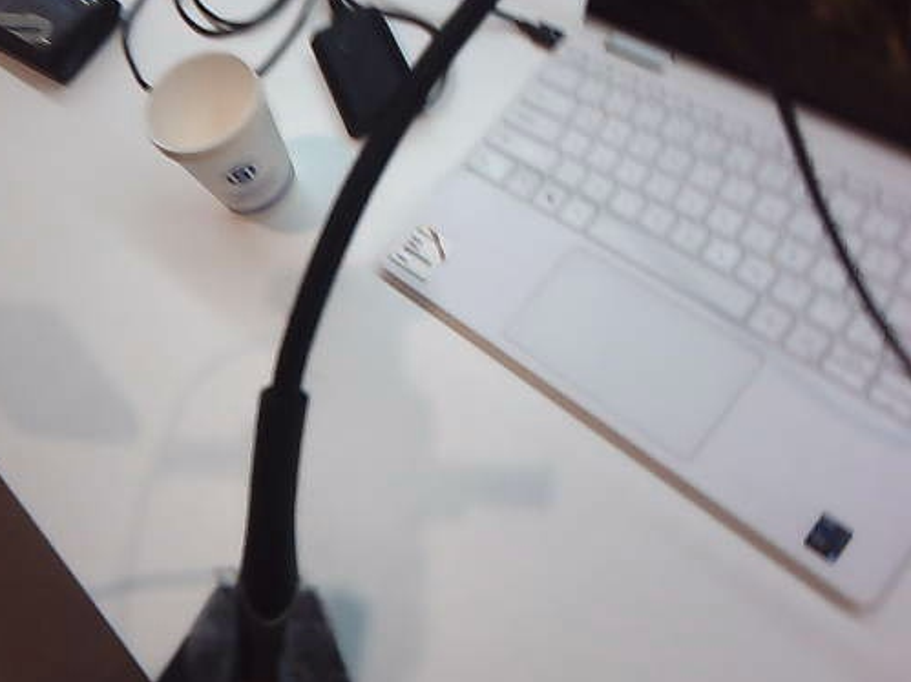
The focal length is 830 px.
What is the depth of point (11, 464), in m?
0.532
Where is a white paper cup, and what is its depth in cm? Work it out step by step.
Pixel: (212, 123)
Opposite edges: (168, 72), (286, 189)
Size in the image = sqrt((286 - 168)**2 + (189 - 72)**2) = 166 px
True size ~ 10.2 cm
Depth = focal length * true size / size in the image = 830 * 10.2 / 166 = 51.0 cm
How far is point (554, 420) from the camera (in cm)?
44.2
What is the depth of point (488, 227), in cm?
49.6
